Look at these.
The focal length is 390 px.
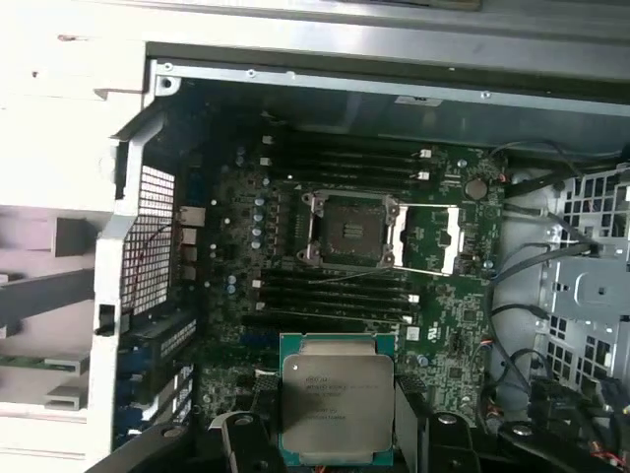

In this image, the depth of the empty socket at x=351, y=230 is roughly 38 centimetres.
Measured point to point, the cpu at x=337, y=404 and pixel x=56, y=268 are 38 centimetres apart.
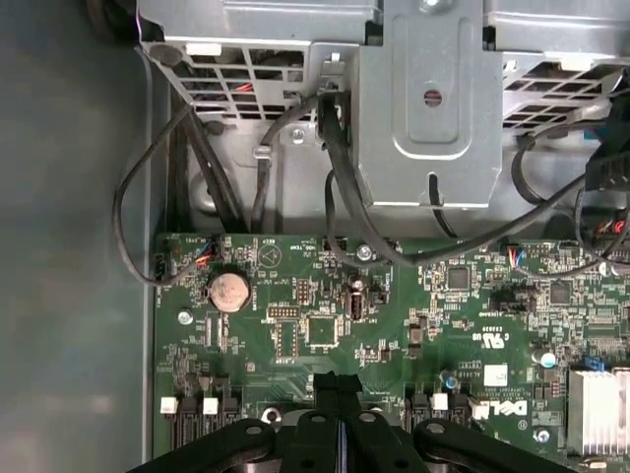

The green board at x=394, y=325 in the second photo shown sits 21 centimetres from the camera.
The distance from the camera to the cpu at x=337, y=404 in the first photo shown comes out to 14 centimetres.
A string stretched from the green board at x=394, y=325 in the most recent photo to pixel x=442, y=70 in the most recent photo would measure 13 centimetres.
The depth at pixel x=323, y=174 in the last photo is 23 centimetres.
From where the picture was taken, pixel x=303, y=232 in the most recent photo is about 23 centimetres away.
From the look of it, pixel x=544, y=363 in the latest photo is 21 centimetres from the camera.
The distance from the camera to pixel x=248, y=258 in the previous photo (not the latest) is 38 centimetres.
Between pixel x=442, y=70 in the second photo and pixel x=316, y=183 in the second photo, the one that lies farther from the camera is pixel x=316, y=183 in the second photo.
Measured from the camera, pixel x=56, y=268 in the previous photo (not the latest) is 40 centimetres away.
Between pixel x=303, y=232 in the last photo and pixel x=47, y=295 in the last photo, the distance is 13 centimetres.
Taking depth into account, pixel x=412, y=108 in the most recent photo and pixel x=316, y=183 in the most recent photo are 10 centimetres apart.
